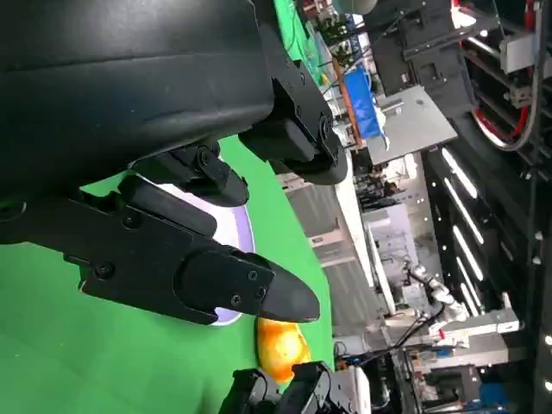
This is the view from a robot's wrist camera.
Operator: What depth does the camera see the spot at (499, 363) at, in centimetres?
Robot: 439 centimeters
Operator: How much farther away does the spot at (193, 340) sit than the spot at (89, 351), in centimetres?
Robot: 10 centimeters
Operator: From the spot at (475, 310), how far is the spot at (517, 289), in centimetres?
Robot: 63 centimeters
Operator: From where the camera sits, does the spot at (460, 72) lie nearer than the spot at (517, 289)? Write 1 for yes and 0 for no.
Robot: 1
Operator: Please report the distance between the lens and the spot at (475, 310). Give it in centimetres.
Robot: 484 centimeters
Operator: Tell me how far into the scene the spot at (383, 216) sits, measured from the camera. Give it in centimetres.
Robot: 488 centimeters
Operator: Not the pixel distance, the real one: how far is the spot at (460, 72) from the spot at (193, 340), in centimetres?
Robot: 255 centimeters
